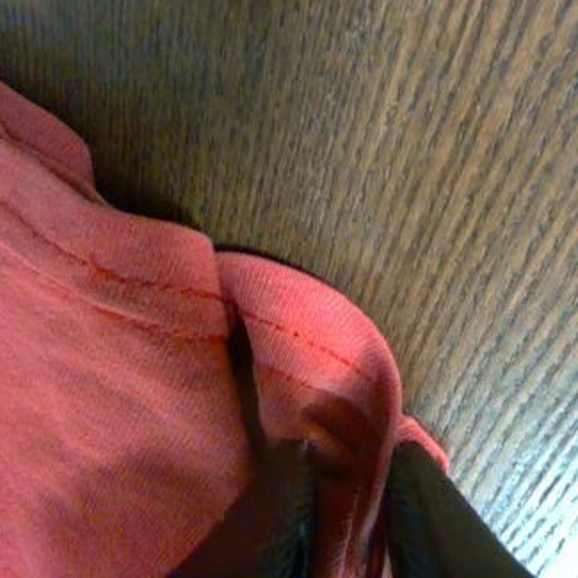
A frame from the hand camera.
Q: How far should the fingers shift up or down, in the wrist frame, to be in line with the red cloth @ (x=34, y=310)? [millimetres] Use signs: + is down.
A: -20
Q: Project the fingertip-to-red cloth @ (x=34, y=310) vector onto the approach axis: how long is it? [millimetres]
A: 16
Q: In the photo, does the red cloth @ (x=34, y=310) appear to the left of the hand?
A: yes
